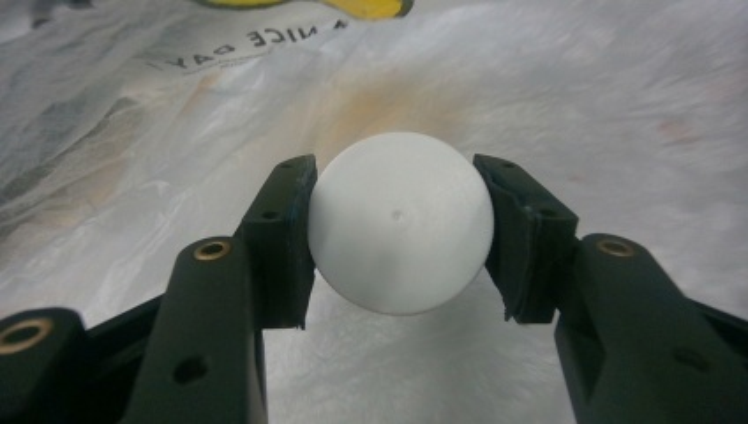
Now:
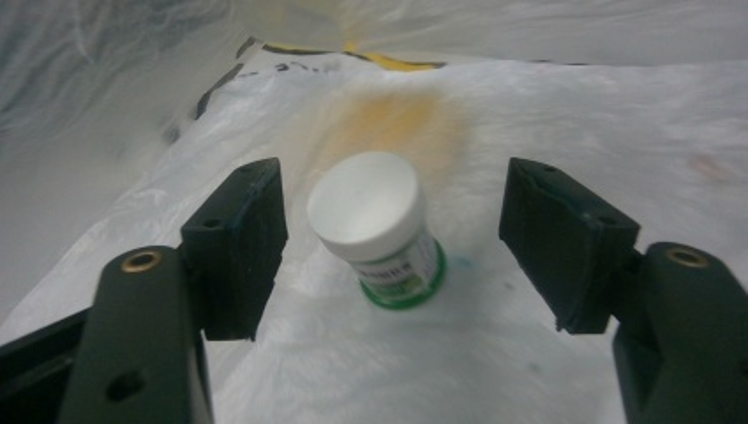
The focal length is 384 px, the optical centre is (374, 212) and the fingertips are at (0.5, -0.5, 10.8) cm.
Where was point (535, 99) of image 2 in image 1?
[516, 79]
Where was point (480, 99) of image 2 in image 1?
[465, 84]
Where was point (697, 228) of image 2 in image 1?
[671, 187]
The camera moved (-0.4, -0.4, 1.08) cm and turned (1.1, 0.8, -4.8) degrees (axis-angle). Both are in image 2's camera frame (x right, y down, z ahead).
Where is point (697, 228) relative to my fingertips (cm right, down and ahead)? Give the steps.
In image 1: (671, 187)
Lens distortion: small
Without the rotation = (671, 187) rotated by (-1.1, -0.8, 4.8) degrees = (663, 219)
Disparity in x = 663 − 697 = -34 px
Pixels from centre = 663 − 374 = 289 px
Depth = (focal length × move right − pixels from centre × move ahead) / disparity = (384 × (-0.4) − 289 × 1.08) / (-34) = (-153.6 − 312.12) / (-34) = -465.72 / (-34) = 13.7 cm
Right of the camera = (x − centre x) × depth / focal length = (697 − 374) × 13.7 / 384 = 11.5 cm
Down from the camera = (y − centre y) × depth / focal length = (228 − 212) × 13.7 / 384 = 0.6 cm
From the fingertips = (right, down, depth) − fingertips = (11.5, 0.6, 13.7) − (0.5, -0.5, 10.8) = (11.0, 1.1, 2.9) cm
Between the fingers? no
